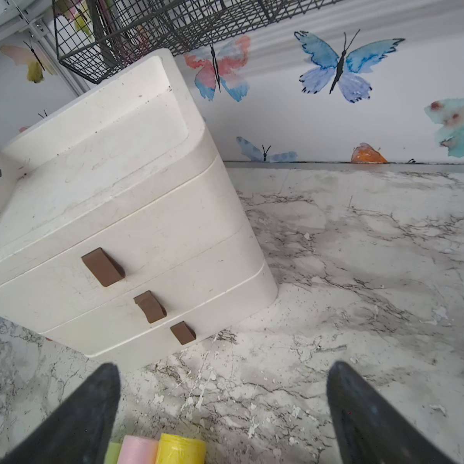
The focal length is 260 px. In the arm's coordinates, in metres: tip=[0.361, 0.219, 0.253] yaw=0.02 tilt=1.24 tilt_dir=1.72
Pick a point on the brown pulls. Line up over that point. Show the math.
Brown pulls: at (103, 267)
Where the gripper would land: (305, 453)
Gap right in the picture ~ -0.126 m
Gap up in the picture ~ 0.107 m
Picture right, in the arm's axes = (cos(yaw), sin(yaw)) = (cos(0.02), sin(0.02)) = (1.000, 0.020)
Picture up, in the arm's axes = (-sin(yaw), cos(yaw)) = (-0.020, 1.000)
Move = gap right * picture right + gap up * picture up = -0.126 * (1.000, 0.020) + 0.107 * (-0.020, 1.000) = (-0.128, 0.104) m
Goal = tip + move = (0.361, 0.219) + (-0.128, 0.104) = (0.233, 0.323) m
Length of the move = sqrt((-0.128)**2 + 0.104**2) = 0.165 m
Lined up before moving (within 0.02 m)? 0.165 >= 0.02, so no
